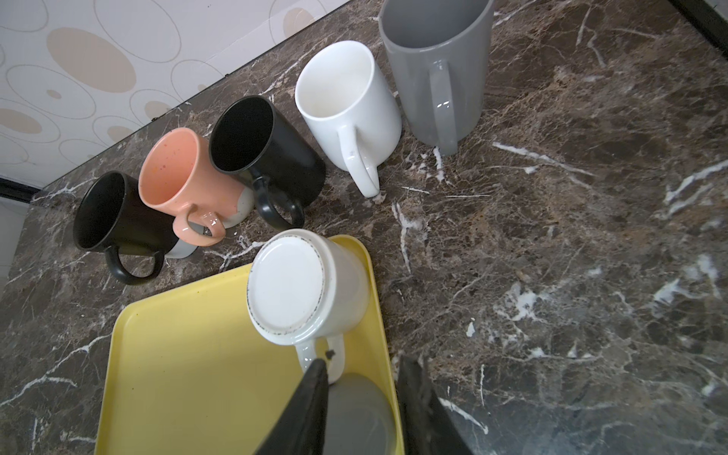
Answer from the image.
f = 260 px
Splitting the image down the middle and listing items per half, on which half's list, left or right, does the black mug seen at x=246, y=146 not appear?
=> right
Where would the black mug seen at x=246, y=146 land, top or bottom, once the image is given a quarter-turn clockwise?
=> top
